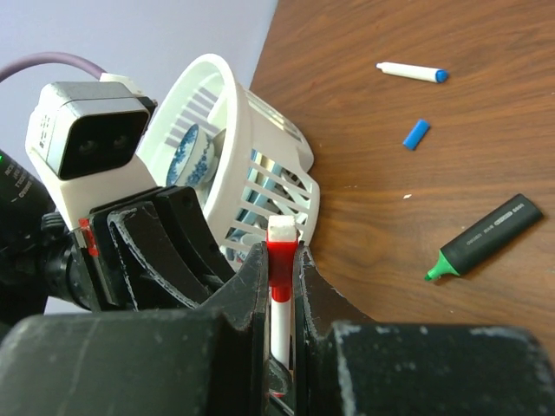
Which is nearer to us in this shot, the black marker at (490, 229) or point (329, 157)? black marker at (490, 229)
Estimate the distance from the camera to the blue cap at (416, 133). In inches, please. Leave out the unit. 14
Judging by depth only, is point (174, 400) nearer to the viewer than point (396, 84)? Return a boolean. true
